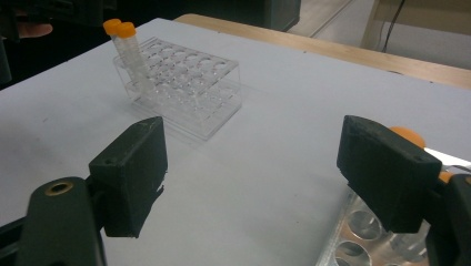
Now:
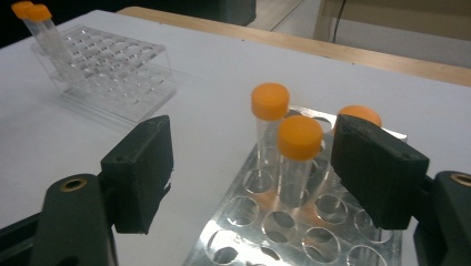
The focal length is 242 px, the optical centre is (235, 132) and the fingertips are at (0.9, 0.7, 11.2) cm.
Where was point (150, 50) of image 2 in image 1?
[223, 65]
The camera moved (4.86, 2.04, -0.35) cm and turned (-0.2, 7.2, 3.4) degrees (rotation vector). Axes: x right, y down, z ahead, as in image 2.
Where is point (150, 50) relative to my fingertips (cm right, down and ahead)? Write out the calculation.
Same point in image 1: (223, 65)
Lens distortion: small
Without the rotation = (223, 65) rotated by (0.2, -7.2, -3.4) degrees = (188, 65)
Shift in x = 188 - 150 = 38 px
Pixels from centre = 188 - 235 = -47 px
Depth = (focal length · move right - pixels from centre · move ahead) / shift = (242 · 4.86 - (-47) · (-0.35)) / 38 = (1176.12 - 16.45) / 38 = 1159.67 / 38 = 30.5 cm
Right of the camera ≈ -10.7 cm
Down from the camera ≈ -10.5 cm
From the fingertips = (right, down, depth) - fingertips = (-10.7, -10.5, 30.5) - (0.9, 0.7, 11.2) = (-11.6, -11.2, 19.3) cm
Between the fingers? no
